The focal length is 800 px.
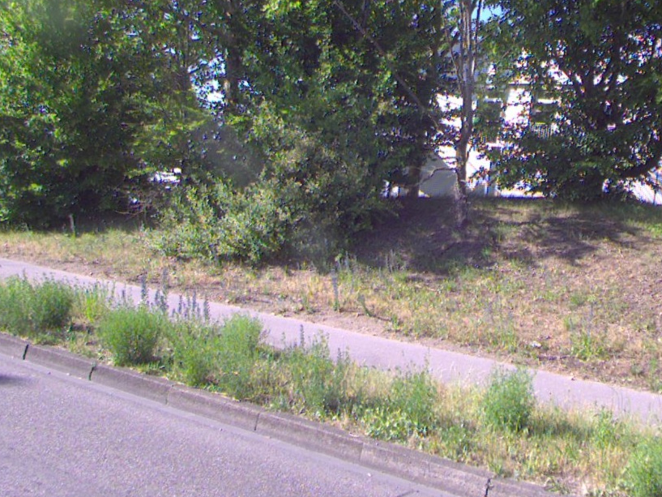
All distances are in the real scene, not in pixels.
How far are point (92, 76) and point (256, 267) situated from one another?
280 inches

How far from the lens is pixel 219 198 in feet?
47.7

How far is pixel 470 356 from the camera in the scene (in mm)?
9653

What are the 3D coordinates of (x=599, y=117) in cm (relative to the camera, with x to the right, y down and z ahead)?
(535, -252, 1551)

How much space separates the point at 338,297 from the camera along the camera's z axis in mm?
11477

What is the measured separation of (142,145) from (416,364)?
8.70m

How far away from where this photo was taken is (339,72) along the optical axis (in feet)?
54.2

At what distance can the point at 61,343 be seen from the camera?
324 inches

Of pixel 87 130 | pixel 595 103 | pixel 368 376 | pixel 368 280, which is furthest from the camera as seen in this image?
pixel 87 130

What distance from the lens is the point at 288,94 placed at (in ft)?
48.7

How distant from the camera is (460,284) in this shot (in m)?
12.3

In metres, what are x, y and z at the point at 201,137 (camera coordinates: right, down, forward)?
(-2.34, -1.95, 14.92)

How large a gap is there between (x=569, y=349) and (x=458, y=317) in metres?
1.53

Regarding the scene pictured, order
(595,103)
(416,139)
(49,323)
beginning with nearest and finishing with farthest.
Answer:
(49,323)
(595,103)
(416,139)

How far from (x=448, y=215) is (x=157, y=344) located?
860 centimetres

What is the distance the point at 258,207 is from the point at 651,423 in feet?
27.2

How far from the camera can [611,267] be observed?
12.0m

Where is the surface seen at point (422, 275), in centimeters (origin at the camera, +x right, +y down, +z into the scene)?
(149, 42, 1275)

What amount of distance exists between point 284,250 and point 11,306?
6.24 meters

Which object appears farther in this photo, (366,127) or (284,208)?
(366,127)

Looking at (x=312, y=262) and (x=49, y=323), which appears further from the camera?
(x=312, y=262)

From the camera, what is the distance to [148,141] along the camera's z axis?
16046mm

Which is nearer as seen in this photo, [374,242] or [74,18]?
[374,242]
